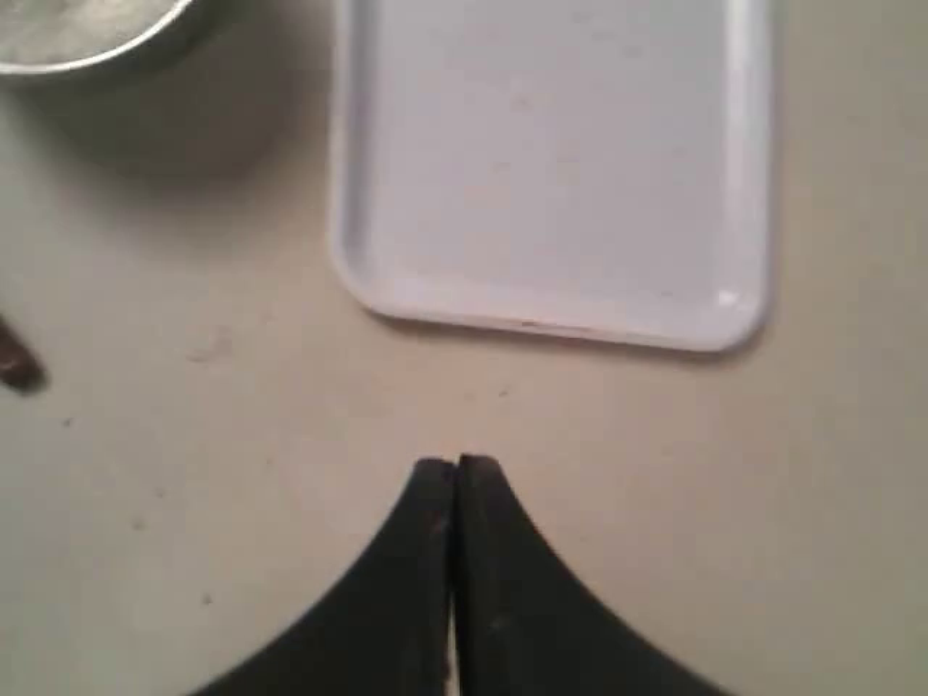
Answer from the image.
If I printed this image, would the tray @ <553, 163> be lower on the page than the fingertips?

No.

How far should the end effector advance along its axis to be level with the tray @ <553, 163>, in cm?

22.8 cm.

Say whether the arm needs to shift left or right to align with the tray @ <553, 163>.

Right.

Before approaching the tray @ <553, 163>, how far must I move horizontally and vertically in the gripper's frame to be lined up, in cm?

Right: 4.5 cm, up: 2.5 cm.

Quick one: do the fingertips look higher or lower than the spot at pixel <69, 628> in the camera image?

Higher.

